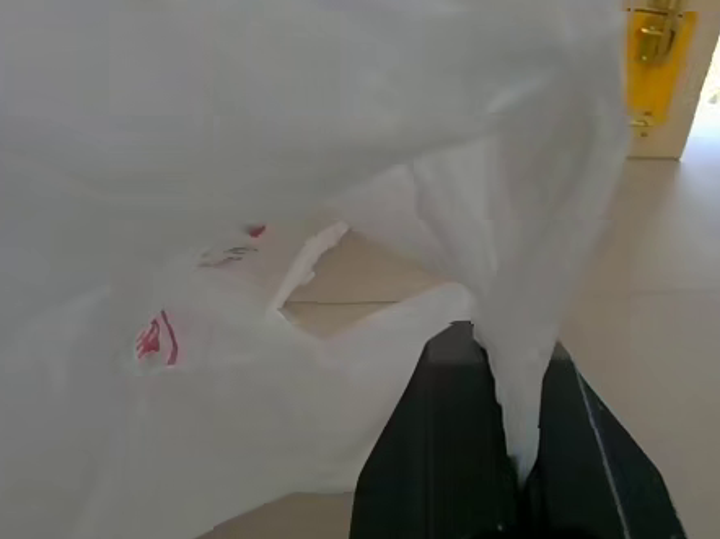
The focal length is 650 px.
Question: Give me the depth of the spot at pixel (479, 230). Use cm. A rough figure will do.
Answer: Roughly 9 cm.

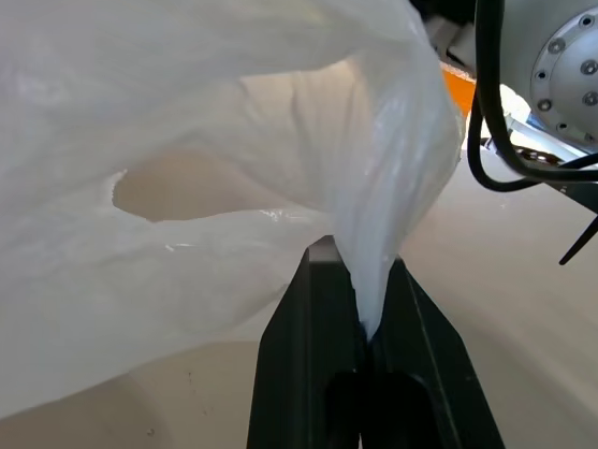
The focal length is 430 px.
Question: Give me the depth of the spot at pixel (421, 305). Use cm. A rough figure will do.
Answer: Roughly 7 cm.

